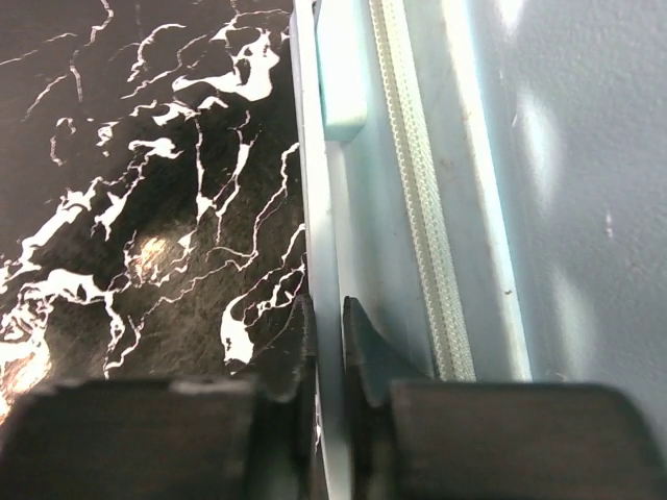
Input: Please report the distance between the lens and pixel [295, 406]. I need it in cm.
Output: 6.1
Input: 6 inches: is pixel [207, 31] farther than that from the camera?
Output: yep
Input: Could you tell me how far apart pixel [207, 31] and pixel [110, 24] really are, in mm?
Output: 46
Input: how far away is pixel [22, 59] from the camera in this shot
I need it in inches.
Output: 7.4
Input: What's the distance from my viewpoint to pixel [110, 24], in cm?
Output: 19.8
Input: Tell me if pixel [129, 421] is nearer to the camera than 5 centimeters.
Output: yep
